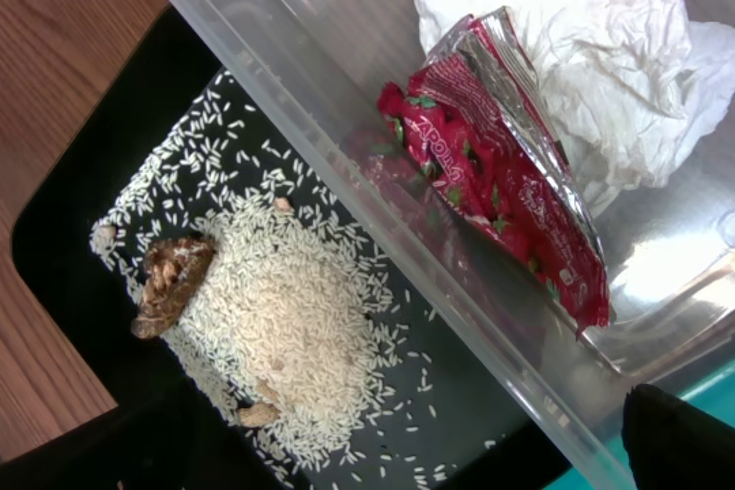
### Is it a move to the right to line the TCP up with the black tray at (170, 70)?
No.

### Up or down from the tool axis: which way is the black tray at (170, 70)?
The gripper should go up.

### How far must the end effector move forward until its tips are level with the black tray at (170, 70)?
17 centimetres more.

